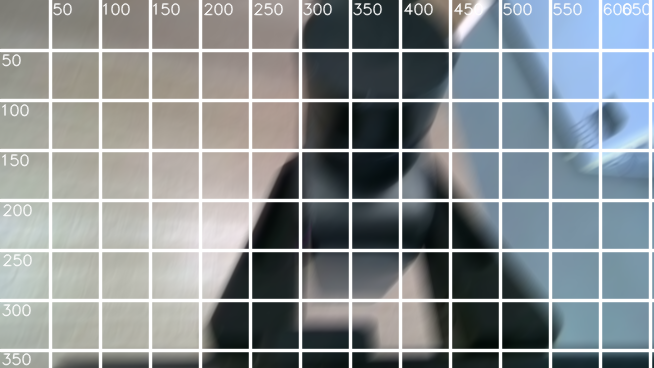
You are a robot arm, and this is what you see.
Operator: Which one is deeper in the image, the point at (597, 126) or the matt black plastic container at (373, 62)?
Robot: point at (597, 126)
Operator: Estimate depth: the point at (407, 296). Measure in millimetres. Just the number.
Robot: 248
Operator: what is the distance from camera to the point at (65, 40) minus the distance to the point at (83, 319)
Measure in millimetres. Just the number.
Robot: 74
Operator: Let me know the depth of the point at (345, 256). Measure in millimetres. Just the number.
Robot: 98
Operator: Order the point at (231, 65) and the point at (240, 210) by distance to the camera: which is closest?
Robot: point at (240, 210)
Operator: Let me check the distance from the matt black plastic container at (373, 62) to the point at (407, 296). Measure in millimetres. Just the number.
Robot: 219
